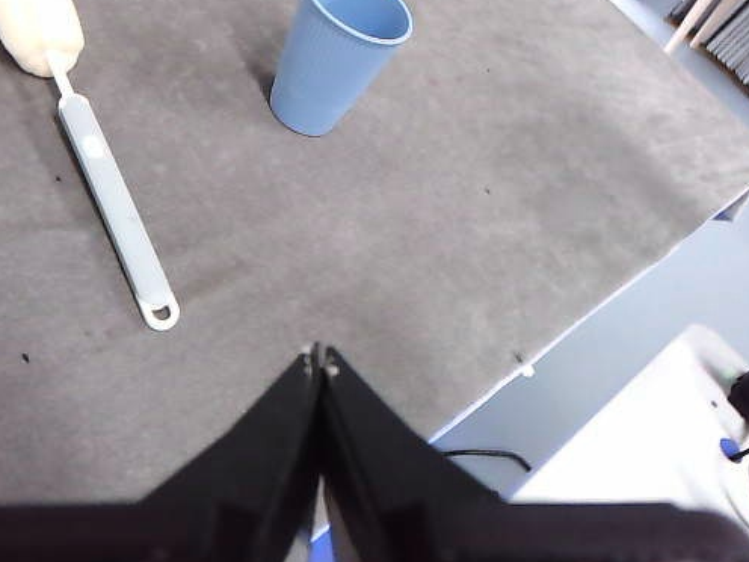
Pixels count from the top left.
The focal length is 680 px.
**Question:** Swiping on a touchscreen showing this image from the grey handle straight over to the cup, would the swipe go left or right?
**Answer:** right

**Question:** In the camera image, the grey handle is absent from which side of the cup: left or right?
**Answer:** right

